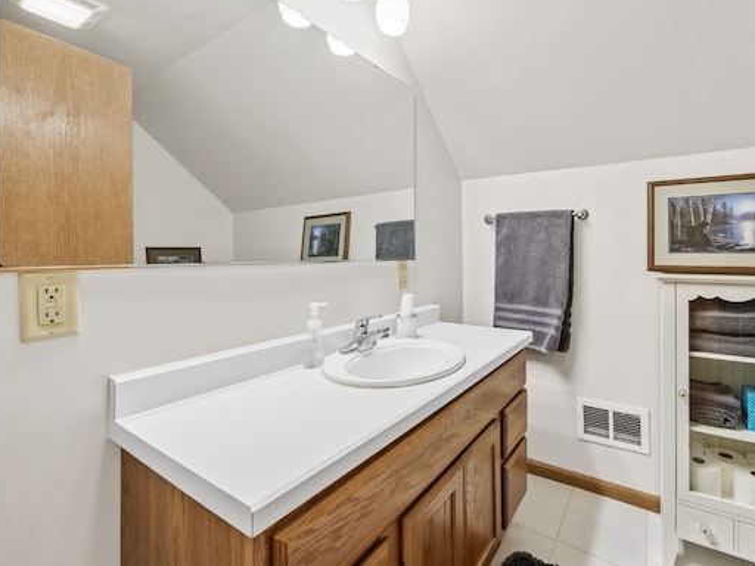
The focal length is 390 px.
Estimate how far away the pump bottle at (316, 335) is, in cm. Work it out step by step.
Endpoints: (318, 301), (312, 368)
Real size ≈ 19.5 cm
Size in pixels = sqrt((318 - 312)^2 + (368 - 301)^2) = 67 px
Depth = focal length * real size / size in pixels = 390 * 19.5 / 67 = 113.5 cm
